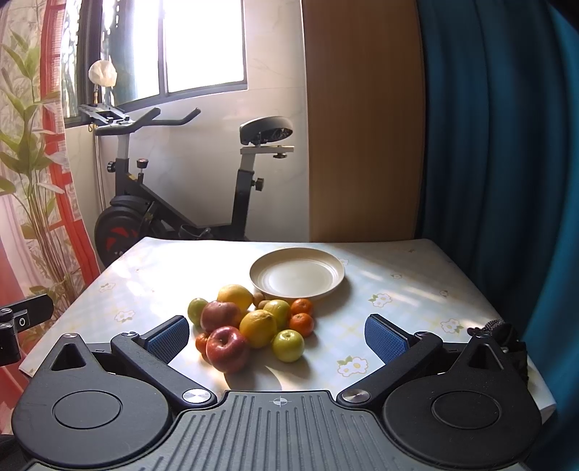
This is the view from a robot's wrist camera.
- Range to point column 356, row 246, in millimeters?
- 694mm
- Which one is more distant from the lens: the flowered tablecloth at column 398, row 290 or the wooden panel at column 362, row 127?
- The wooden panel
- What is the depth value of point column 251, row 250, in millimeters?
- 703mm
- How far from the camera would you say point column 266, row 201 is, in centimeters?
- 135.0cm
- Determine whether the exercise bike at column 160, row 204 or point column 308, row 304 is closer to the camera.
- Point column 308, row 304
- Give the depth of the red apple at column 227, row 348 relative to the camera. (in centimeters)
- 33.6cm
